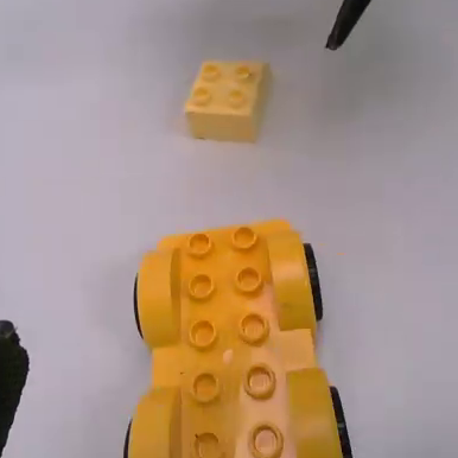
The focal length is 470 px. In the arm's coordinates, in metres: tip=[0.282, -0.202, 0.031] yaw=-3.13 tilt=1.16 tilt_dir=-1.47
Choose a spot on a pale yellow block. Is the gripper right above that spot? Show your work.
Pale yellow block: pixel (228, 94)
Spot straight below the gripper: (278, 408)
Error right in the image ≈ -0.015 m
Error up in the image ≈ 0.131 m
Image right, in the arm's axes = (cos(yaw), sin(yaw)) = (cos(-3.13), sin(-3.13)) = (-1.000, -0.012)
Image up, in the arm's axes = (-sin(yaw), cos(yaw)) = (0.012, -1.000)
Move = error right × image right + error up × image up = -0.015 × (-1.000, -0.012) + 0.131 × (0.012, -1.000) = (0.017, -0.131) m
Goal = tip + move = (0.282, -0.202) + (0.017, -0.131) = (0.299, -0.333) m
Length of the move = √(0.017² + (-0.131)²) = 0.132 m
Lined up (within 0.02 m)? 0.132 ≥ 0.02, so no
